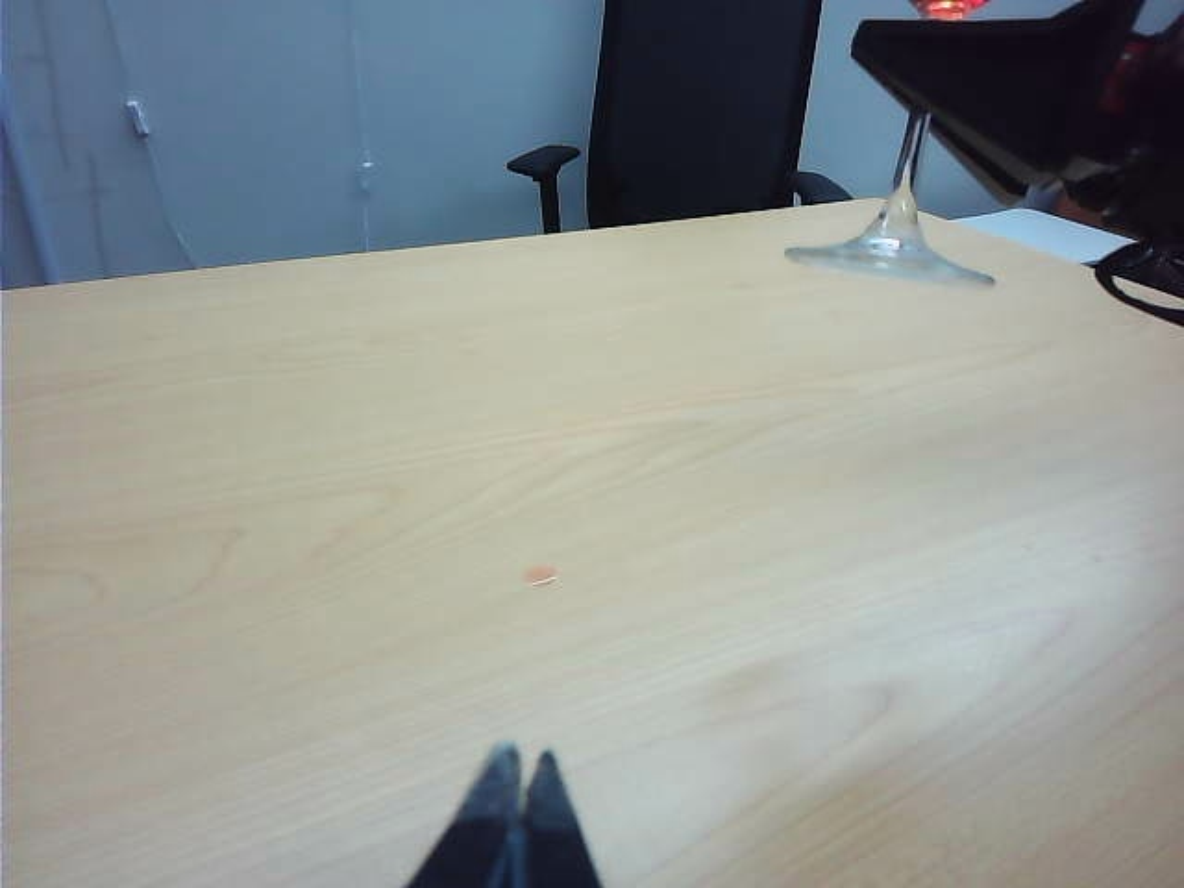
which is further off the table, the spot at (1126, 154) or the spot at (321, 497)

The spot at (1126, 154)

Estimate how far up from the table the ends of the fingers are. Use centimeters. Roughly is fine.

15cm

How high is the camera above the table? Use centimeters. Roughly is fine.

23cm

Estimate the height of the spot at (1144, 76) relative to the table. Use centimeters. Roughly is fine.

21cm

